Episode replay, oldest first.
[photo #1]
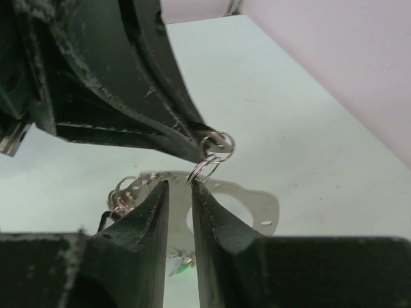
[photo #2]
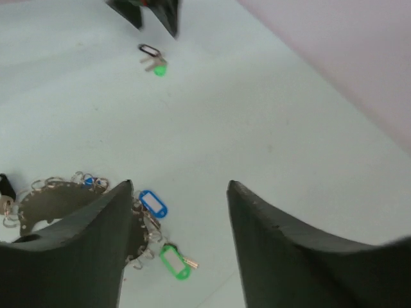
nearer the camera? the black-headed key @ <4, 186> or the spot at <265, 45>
I'd say the black-headed key @ <4, 186>.

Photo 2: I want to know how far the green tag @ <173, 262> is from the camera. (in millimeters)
357 millimetres or so.

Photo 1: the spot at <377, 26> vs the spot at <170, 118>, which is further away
The spot at <377, 26> is further away.

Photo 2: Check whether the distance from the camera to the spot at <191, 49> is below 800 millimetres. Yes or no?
yes

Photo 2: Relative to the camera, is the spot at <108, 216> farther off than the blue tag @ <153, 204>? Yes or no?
no

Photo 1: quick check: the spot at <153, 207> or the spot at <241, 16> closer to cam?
The spot at <153, 207> is closer to the camera.

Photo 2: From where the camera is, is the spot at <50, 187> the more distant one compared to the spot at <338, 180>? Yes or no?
no

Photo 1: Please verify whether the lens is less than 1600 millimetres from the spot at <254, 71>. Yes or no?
yes

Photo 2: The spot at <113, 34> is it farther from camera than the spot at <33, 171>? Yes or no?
yes

